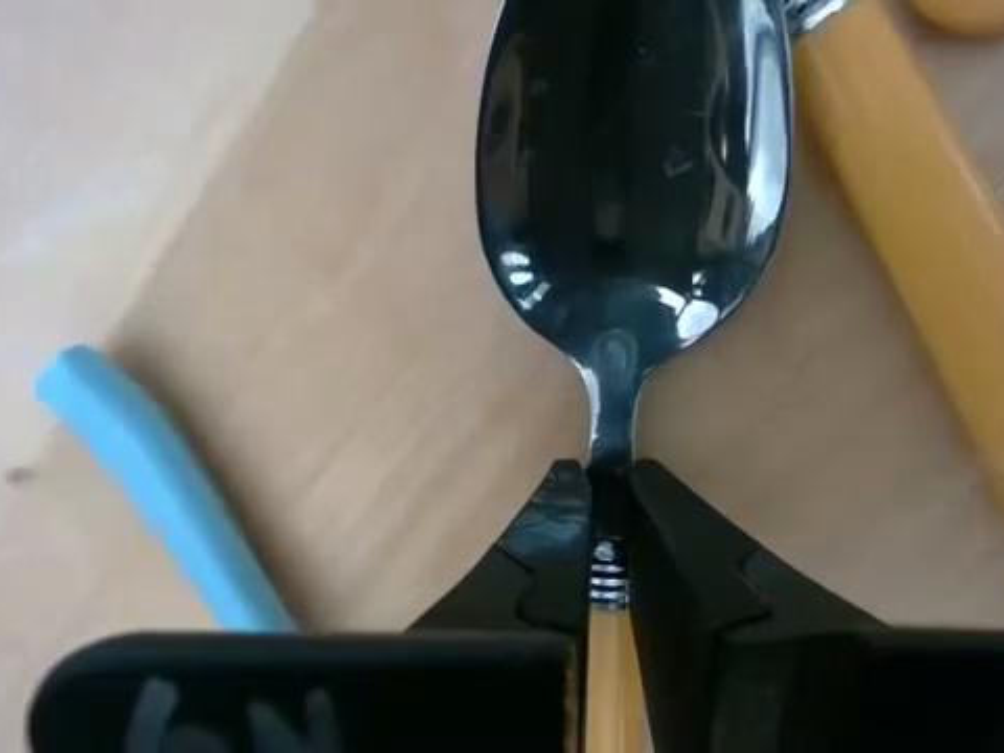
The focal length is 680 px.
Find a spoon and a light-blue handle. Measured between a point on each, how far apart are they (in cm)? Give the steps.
Spoon: pixel (634, 111), depth: about 8.7 cm
Light-blue handle: pixel (99, 404), depth: about 11.9 cm
Offset across the image: about 9.8 cm
Depth offset = 11.9 - 8.7 = 3.2 cm
Straight-line distance = sqrt(offset across the image^2 + depth offset^2) = sqrt(9.8^2 + 3.2^2) = 10.3 cm
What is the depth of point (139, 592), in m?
0.14
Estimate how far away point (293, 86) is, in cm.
10.9
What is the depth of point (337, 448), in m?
0.12
